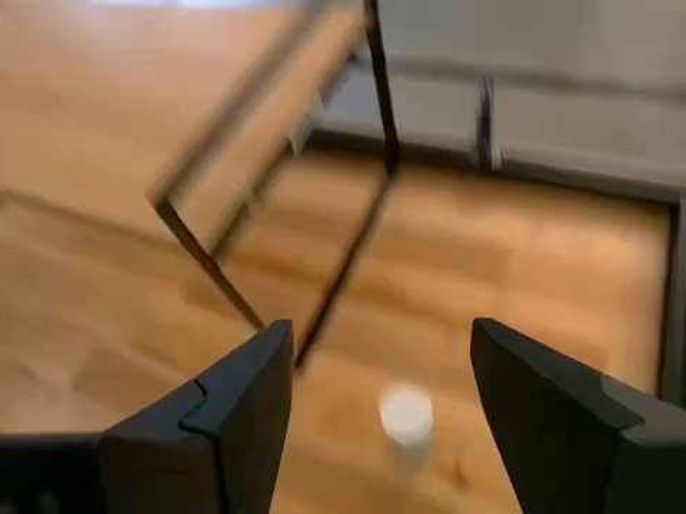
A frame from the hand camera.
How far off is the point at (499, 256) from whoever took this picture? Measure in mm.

about 343 millimetres

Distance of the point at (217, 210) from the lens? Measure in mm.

about 209 millimetres

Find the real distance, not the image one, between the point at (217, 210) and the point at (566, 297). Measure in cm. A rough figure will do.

about 24 centimetres

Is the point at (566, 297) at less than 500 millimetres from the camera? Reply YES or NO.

YES

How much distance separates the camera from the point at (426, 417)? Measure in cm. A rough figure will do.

about 23 centimetres

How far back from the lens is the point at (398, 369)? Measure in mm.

about 308 millimetres

